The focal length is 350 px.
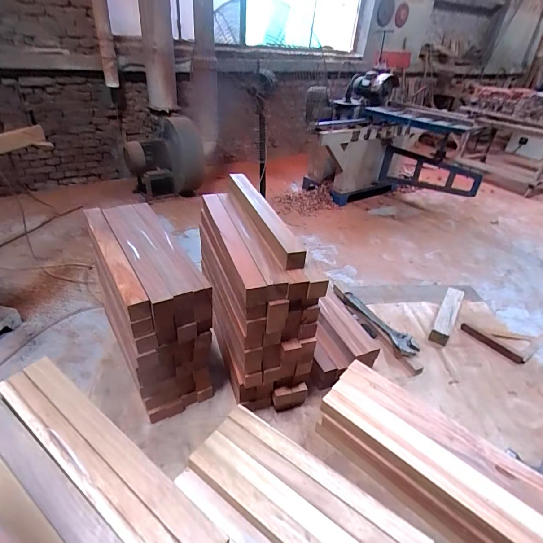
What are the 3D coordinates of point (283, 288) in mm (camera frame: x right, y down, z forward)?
(16, 26, 478)

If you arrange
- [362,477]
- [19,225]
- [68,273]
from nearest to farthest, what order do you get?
[362,477]
[68,273]
[19,225]

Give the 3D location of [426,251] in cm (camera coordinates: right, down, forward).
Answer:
(116.2, -14.0, 264.8)

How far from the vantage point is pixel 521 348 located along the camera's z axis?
2.630ft

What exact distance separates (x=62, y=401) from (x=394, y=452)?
45.9 cm

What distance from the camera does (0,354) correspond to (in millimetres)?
1621

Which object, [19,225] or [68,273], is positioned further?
[19,225]

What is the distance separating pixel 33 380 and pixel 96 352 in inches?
57.11

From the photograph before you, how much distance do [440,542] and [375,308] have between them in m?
0.520

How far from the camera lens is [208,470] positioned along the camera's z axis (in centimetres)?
48.3

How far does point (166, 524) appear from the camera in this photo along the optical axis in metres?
0.300

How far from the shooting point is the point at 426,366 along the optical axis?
74.8 centimetres

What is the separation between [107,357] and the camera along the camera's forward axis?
0.715 metres

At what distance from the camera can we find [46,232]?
2.474 m

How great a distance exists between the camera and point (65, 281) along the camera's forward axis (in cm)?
198.0

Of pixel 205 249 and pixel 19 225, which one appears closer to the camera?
pixel 205 249

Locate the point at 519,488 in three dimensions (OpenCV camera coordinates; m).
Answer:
(0.343, 0.301, 0.469)

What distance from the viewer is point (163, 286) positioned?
49.3cm

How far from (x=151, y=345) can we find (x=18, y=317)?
1.625m

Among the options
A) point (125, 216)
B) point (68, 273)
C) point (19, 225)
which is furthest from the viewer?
point (19, 225)

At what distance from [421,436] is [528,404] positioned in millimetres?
322

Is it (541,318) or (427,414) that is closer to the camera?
(427,414)

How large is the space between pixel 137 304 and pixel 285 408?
0.351m
